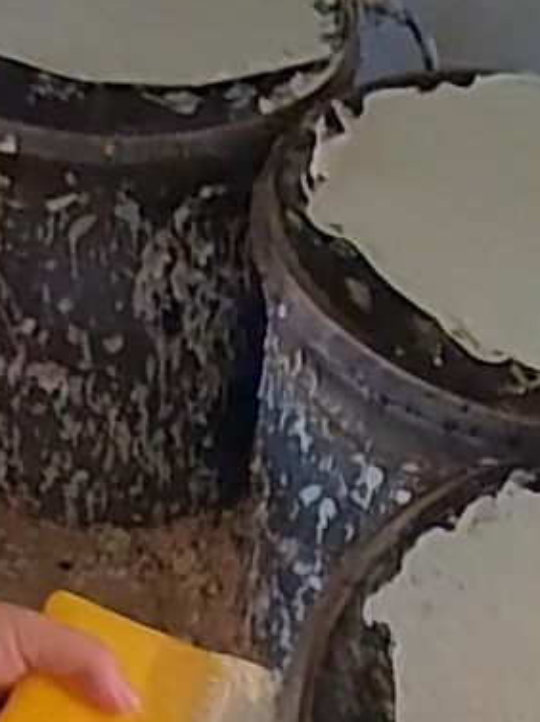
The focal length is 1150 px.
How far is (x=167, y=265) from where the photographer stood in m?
1.367

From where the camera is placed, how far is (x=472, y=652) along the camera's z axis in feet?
2.513

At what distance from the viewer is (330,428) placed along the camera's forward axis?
115.9 cm

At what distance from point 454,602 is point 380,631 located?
6.0 cm

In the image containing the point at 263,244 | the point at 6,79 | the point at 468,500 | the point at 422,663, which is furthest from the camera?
the point at 6,79

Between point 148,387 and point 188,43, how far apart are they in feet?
1.358

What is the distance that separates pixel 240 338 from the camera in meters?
1.508

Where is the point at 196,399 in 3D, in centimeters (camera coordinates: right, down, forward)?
(-9.6, 5.3, 154.2)

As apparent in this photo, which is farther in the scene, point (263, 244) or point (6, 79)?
point (6, 79)

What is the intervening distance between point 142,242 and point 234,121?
182 mm

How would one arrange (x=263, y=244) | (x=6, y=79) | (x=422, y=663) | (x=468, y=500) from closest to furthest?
(x=422, y=663)
(x=468, y=500)
(x=263, y=244)
(x=6, y=79)

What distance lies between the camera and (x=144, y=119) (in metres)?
1.244

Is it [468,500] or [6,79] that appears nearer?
[468,500]

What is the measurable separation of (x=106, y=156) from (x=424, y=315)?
0.375 metres

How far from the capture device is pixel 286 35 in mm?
1368

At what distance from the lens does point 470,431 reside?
3.261 feet

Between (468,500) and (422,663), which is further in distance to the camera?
(468,500)

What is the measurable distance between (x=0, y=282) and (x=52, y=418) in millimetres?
221

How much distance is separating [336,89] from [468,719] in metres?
0.772

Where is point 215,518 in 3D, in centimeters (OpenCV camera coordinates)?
(-8.0, 23.3, 169.8)

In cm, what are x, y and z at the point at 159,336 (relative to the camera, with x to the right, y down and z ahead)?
(-13.3, -2.7, 144.7)

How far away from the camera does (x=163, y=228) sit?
1323 millimetres

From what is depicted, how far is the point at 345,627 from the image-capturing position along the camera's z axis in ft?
2.585
